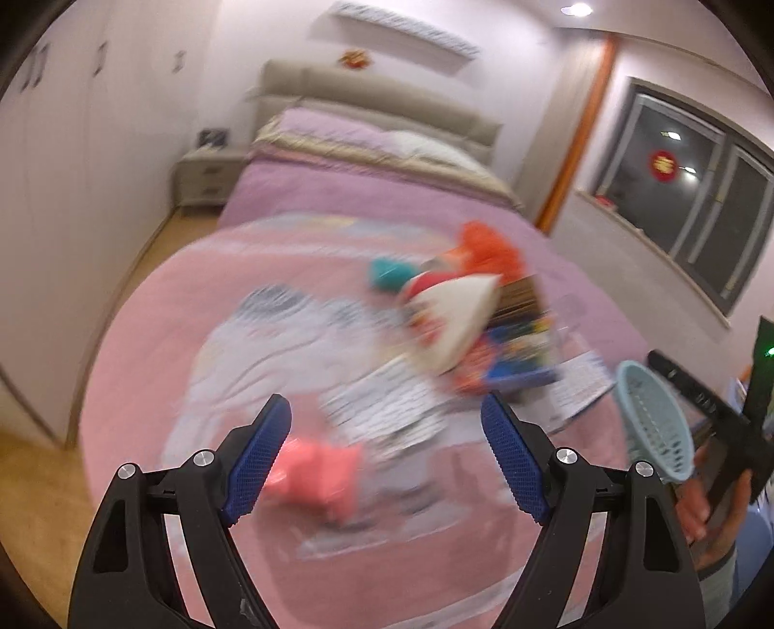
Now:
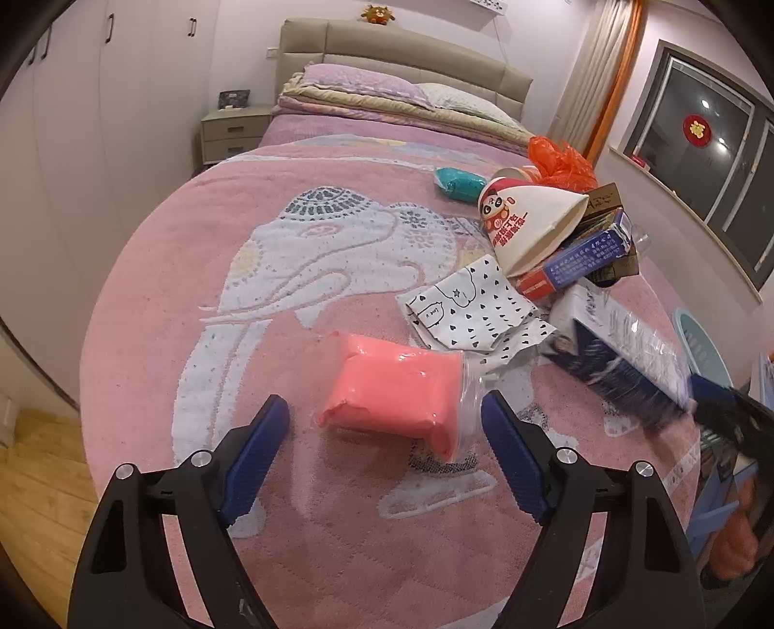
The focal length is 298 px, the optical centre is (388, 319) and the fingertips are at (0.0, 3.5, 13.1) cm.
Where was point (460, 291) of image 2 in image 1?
[370, 391]
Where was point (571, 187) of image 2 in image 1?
[494, 278]
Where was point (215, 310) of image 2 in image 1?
[181, 405]
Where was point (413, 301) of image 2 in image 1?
[332, 400]
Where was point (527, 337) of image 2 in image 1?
[420, 433]
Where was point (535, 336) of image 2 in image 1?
[427, 432]
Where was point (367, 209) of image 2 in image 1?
[306, 308]
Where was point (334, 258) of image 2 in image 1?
[274, 359]
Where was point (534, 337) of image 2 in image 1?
[426, 433]
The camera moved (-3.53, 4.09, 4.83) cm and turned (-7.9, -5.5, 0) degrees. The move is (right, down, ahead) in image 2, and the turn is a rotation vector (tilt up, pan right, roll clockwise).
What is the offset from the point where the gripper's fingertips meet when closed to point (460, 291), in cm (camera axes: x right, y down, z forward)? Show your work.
In image 1: (370, 391)
Lens distortion: small
Without the rotation = (370, 391) rotated by (7.9, 5.5, 0) degrees = (399, 349)
Shift in x = 399 - 460 = -61 px
Pixels from centre = 399 - 388 = 11 px
Depth = (focal length * move right - pixels from centre * move ahead) / shift = (298 * (-3.53) - 11 * 4.83) / (-61) = (-1051.94 - 53.13) / (-61) = -1105.07 / (-61) = 18.1 cm
Right of the camera ~ 4.5 cm
Down from the camera ~ -1.8 cm
From the fingertips = (right, down, depth) - fingertips = (4.5, -1.8, 18.1) - (0.0, 3.5, 13.1) = (4.5, -5.3, 5.0) cm
If I closed now, would that point be between the fingertips? no
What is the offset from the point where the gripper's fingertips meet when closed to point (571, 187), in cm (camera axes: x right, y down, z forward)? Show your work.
In image 1: (494, 278)
Lens distortion: too large to triangulate
Depth ~ 21.7 cm
Right of the camera ~ 17.0 cm
Down from the camera ~ -12.2 cm
From the fingertips = (right, down, depth) - fingertips = (17.0, -12.2, 21.7) - (0.0, 3.5, 13.1) = (17.0, -15.7, 8.6) cm
If I closed now, would that point be between the fingertips? no
